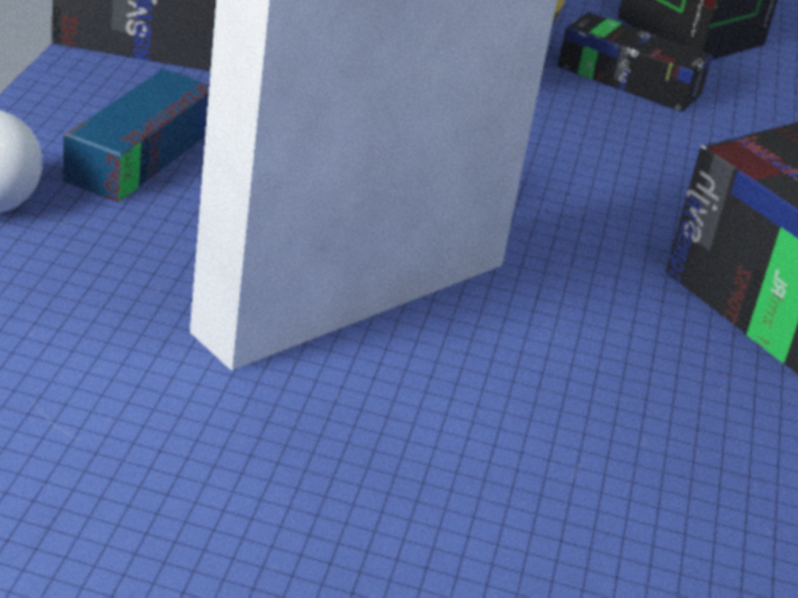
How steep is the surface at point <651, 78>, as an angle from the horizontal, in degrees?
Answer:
roughly 90°
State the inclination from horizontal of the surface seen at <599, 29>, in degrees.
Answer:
roughly 1°
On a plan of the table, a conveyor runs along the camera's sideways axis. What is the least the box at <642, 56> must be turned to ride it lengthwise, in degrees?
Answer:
roughly 31°
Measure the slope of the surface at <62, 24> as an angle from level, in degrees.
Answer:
roughly 90°
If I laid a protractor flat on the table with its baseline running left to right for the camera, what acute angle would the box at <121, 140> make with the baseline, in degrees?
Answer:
roughly 65°
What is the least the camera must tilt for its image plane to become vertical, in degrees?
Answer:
roughly 35°
